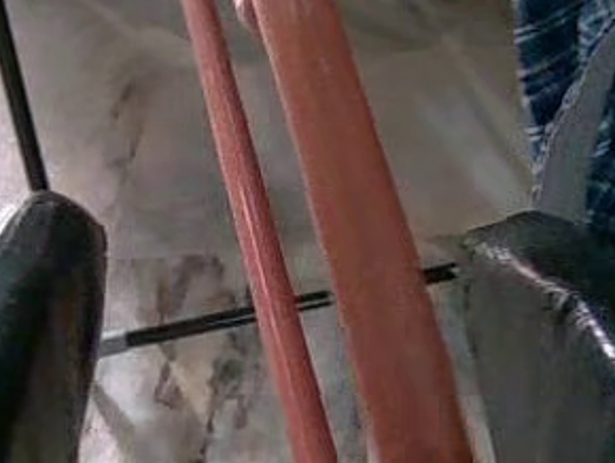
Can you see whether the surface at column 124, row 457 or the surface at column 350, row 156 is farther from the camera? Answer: The surface at column 124, row 457.
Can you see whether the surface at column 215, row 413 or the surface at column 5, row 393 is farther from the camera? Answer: The surface at column 215, row 413.
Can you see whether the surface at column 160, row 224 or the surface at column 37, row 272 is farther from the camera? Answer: The surface at column 160, row 224.
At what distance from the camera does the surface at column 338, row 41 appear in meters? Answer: 0.128 metres.
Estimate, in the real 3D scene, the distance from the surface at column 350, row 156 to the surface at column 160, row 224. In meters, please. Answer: 0.826 metres.
